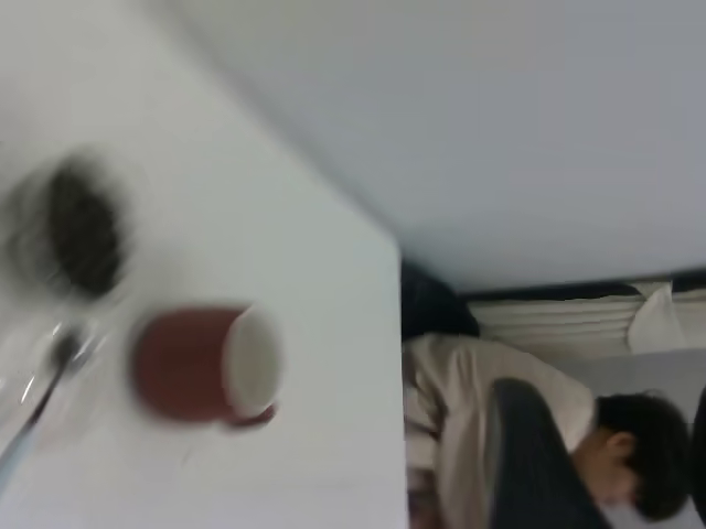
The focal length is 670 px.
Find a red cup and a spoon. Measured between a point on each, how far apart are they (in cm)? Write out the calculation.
Red cup: pixel (206, 366), depth ~ 46.9 cm
Spoon: pixel (70, 353), depth ~ 44.0 cm
Difference in the image plane ~ 8.2 cm
Depth difference = 46.9 - 44.0 = 2.9 cm
Distance = sqrt(difference in the image plane**2 + depth difference**2) = sqrt(8.2**2 + 2.9**2) = 8.7 cm
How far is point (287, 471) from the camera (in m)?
0.684
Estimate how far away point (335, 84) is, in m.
0.661
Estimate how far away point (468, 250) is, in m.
1.113
